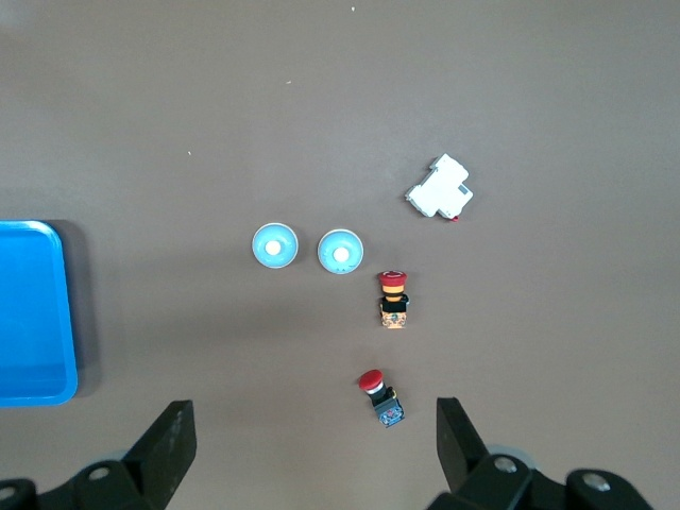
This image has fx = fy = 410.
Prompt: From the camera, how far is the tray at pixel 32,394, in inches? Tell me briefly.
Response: The depth of the tray at pixel 32,394 is 23.0 in.

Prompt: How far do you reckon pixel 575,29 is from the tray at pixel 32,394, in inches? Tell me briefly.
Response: The tray at pixel 32,394 lies at a distance from pixel 575,29 of about 36.0 in.

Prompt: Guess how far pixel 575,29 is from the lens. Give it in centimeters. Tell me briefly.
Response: From the viewpoint of this photo, pixel 575,29 is 55.1 cm away.

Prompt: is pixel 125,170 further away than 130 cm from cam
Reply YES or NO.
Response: NO

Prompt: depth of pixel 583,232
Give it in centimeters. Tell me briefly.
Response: Pixel 583,232 lies at roughly 59.1 cm from the camera.

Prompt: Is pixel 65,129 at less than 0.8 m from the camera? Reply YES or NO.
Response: YES

